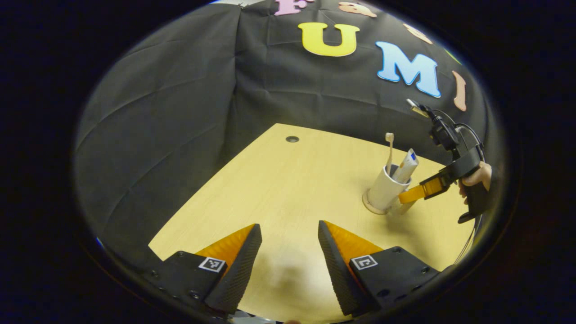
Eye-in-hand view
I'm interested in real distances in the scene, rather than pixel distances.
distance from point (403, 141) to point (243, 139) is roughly one hundred twelve centimetres
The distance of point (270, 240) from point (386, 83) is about ninety centimetres.
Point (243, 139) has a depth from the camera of one hundred nine centimetres.
